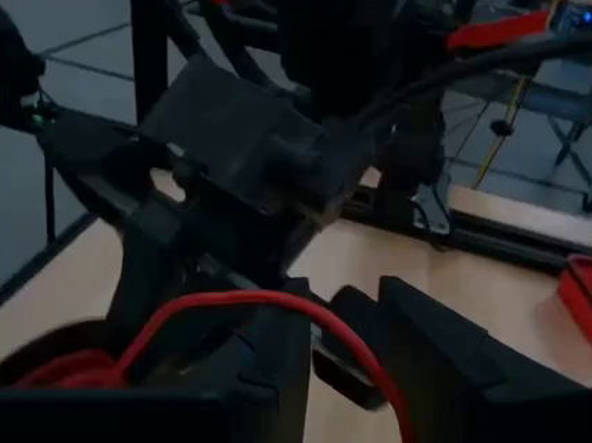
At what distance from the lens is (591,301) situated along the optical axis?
0.520 metres

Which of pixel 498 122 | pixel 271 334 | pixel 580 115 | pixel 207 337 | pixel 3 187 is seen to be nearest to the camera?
pixel 271 334

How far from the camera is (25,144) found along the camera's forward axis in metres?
2.031

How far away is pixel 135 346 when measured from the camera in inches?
6.62

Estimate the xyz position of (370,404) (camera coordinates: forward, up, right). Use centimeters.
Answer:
(19.8, -8.1, 3.3)

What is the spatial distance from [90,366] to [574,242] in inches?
28.01

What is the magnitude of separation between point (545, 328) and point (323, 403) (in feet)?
0.990

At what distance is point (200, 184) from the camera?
0.622 feet

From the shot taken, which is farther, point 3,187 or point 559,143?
point 559,143

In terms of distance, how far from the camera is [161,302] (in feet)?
0.609

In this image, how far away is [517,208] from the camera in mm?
737

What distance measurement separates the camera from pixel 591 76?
9.811 ft

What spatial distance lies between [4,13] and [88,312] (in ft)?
1.519

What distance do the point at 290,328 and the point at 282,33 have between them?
14.9 cm

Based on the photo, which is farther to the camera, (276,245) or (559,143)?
(559,143)

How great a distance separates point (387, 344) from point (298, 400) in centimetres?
2.5

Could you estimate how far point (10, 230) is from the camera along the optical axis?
5.198 ft

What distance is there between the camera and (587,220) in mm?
741

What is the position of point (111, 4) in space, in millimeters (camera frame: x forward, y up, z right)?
(3834, 1848, -1570)

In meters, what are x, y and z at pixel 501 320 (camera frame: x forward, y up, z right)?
(0.532, -0.118, 0.245)

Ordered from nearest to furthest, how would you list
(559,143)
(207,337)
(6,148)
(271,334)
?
(271,334), (207,337), (6,148), (559,143)

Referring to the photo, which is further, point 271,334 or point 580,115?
point 580,115

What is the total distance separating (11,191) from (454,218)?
68.39 inches
